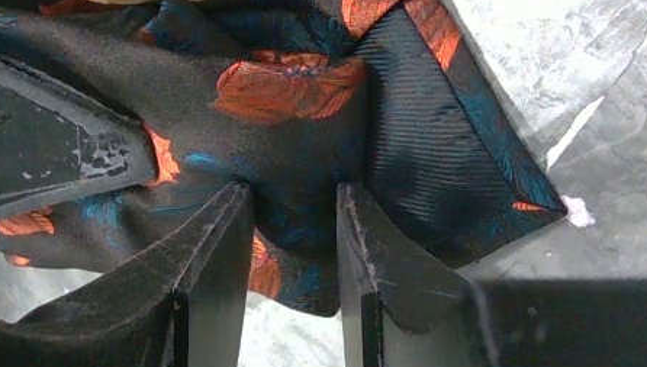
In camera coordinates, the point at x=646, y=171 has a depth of 0.116 m.
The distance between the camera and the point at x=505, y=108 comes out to 0.130 m.
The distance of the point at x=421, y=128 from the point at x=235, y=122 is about 0.041 m.
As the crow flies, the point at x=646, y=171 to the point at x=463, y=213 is 0.038 m.
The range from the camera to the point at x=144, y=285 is 0.086 m.
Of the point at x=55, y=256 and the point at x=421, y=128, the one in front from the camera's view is the point at x=421, y=128.
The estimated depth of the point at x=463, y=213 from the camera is 0.138 m.
